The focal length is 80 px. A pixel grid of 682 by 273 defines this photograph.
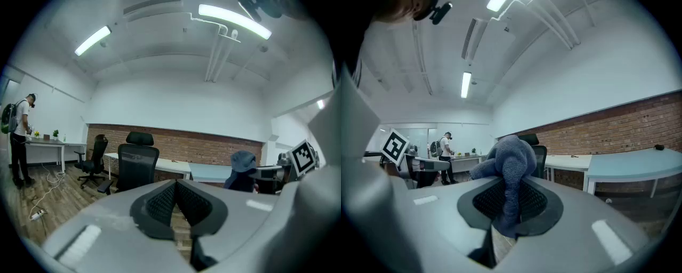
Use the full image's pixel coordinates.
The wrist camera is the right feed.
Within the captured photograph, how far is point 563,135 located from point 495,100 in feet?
9.753

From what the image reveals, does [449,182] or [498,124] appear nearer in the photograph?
[449,182]

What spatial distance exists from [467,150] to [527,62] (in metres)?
3.548

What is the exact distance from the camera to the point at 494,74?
81.09 inches

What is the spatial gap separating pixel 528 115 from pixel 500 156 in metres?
1.932

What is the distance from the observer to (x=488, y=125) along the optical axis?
142.45 inches

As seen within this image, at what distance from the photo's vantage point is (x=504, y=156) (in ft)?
0.319

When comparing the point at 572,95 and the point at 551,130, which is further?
the point at 551,130

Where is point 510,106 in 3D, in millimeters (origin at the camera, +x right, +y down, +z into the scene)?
(-102, -985, 2509)

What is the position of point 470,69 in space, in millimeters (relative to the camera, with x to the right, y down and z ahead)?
(-1239, -1934, 1752)

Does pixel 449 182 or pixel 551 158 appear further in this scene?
pixel 449 182

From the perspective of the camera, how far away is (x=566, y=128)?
4.283ft

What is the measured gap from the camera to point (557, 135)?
146.2cm

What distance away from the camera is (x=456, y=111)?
9.514 feet

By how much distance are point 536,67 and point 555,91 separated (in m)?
0.865

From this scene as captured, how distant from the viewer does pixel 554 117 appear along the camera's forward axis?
137.9 cm

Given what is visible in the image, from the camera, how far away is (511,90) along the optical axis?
2.415 meters

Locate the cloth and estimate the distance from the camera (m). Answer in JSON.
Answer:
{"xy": [510, 165], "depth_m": 0.092}
